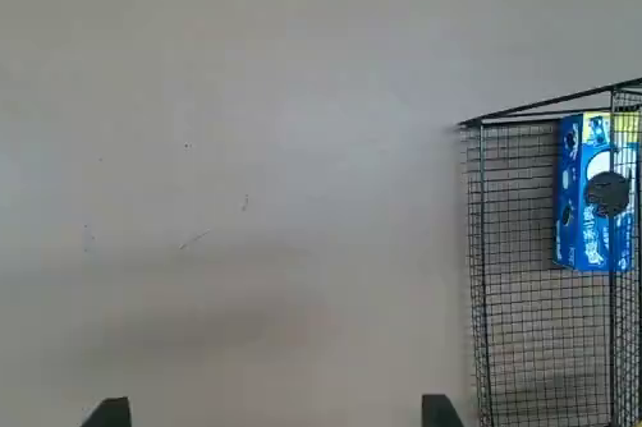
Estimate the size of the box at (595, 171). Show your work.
Physical size ≈ 17.0 cm
Edge pixels: (593, 270), (597, 113)
Size in the image = sqrt((597 - 593)^2 + (270 - 113)^2) = 157 px
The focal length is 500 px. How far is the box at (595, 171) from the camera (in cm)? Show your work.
Depth = focal length * physical size / size in the image = 500 * 17.0 / 157 = 54.1 cm
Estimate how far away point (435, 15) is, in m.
0.572
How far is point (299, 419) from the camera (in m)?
0.617
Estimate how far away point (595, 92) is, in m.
0.383
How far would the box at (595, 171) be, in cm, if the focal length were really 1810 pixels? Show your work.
Depth = focal length * physical size / size in the image = 1810 * 17.0 / 157 = 196.0 cm
